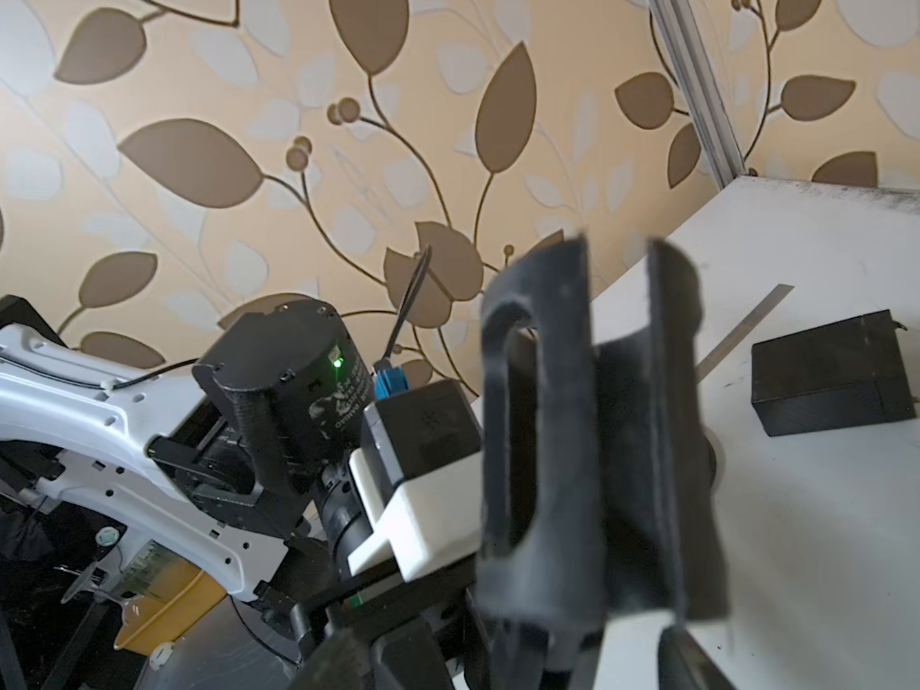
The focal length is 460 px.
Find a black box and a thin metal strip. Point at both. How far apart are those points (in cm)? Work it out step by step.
Black box: pixel (830, 372), depth ≈ 35.4 cm
Thin metal strip: pixel (779, 292), depth ≈ 50.0 cm
Offset in the image plane ≈ 10.1 cm
Depth offset = 50.0 - 35.4 = 14.6 cm
Distance = √(offset in the image plane² + depth offset²) = √(10.1² + 14.6²) = 17.8 cm
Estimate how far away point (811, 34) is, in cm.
49.0
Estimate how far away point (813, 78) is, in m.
0.518
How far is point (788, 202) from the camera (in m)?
0.588
